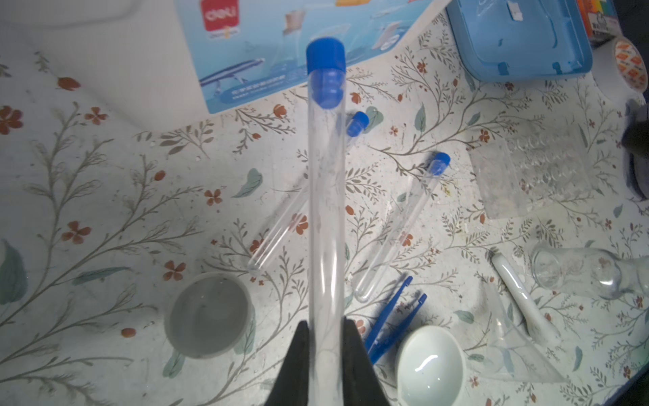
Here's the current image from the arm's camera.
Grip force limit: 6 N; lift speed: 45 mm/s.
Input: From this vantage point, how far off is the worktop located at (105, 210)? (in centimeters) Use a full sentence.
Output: In camera coordinates, the worktop located at (105, 210) has a depth of 15.3 cm.
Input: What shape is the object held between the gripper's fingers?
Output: It is a long, thin cylinder.
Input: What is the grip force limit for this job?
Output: The grip force limit is 6 N.
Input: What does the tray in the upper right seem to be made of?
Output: It seems to be made of plastic.
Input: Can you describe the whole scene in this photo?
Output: A dark gripper holds a clear tube with a blue cap above a surface covered in a floral pattern. Two more blue-capped tubes lie below it, along with blue tweezers, small pale bowls and various clear or white lab-style items. A blue tray sits near the top right, and a white box with a printed picture is at the top.
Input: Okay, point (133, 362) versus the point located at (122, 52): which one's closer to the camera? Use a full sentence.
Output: In the depth comparison of point (133, 362) and the point located at (122, 52), the closer one is the point located at (122, 52).
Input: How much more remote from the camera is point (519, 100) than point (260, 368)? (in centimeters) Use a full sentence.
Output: With point (260, 368) set to zero depth, point (519, 100) sits at 13.3 cm.
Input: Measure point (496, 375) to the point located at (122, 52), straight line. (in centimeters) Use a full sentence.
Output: From point (496, 375) to the point located at (122, 52) it is 35.5 cm.
